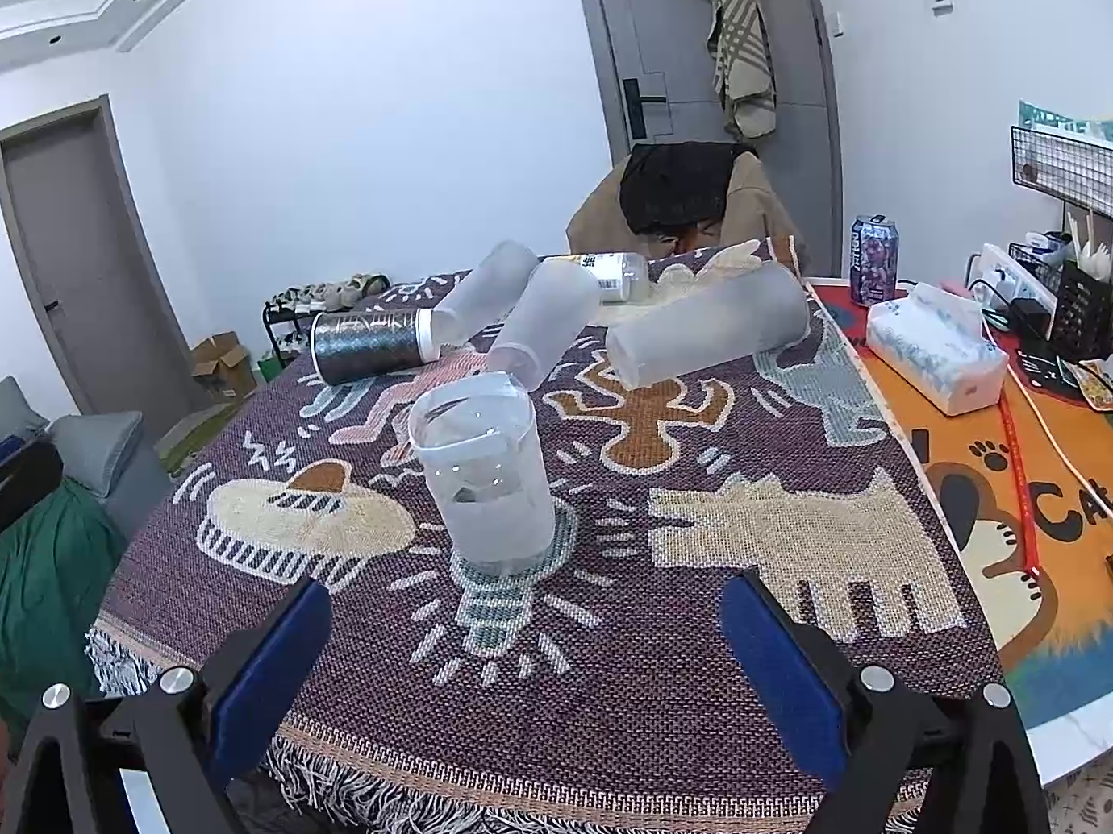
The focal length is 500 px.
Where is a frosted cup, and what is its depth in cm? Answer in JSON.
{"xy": [499, 466], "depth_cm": 24.4}
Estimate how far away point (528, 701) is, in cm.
22.0
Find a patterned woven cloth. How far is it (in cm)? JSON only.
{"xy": [566, 728], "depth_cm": 20.5}
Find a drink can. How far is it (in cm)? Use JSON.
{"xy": [876, 244], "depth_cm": 45.1}
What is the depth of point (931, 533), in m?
0.222
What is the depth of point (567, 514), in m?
0.324
